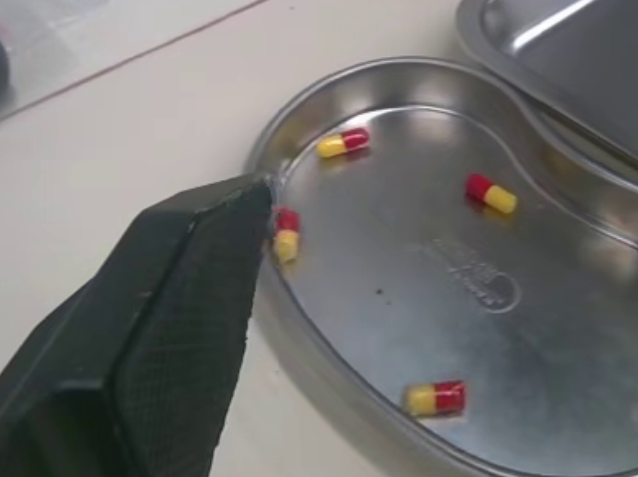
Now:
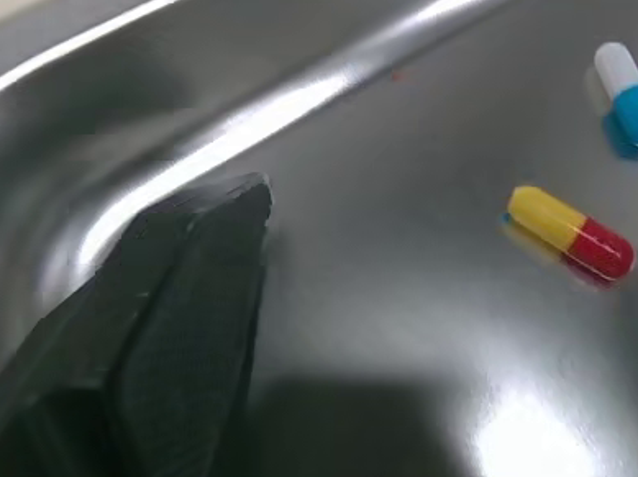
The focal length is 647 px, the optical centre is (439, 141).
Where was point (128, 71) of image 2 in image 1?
[519, 1]
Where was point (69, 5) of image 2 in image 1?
out of view
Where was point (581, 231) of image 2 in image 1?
out of view
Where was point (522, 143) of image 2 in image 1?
out of view
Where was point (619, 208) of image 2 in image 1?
out of view
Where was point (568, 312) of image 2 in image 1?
out of view
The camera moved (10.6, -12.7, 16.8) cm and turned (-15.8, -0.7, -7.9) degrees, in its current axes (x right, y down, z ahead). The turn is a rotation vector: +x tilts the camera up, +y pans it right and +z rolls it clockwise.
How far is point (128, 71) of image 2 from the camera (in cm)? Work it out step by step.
Match in image 1: (519, 1)
Lens distortion: small
Corrected for the turn = (519, 1) rotated by (15.8, 0.7, 7.9) degrees = (569, -188)
Shift in x = 569 - 128 = 441 px
Pixels from centre = 569 - 439 = 130 px
Depth = (focal length * move right - pixels from centre * move ahead) / shift = (647 * 10.6 - 130 * 16.8) / 441 = (6858.2 - 2184) / 441 = 4674.2 / 441 = 10.6 cm
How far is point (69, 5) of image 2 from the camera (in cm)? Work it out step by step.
Match in image 1: out of view, so can't triangulate
Estimated depth: about 10.1 cm
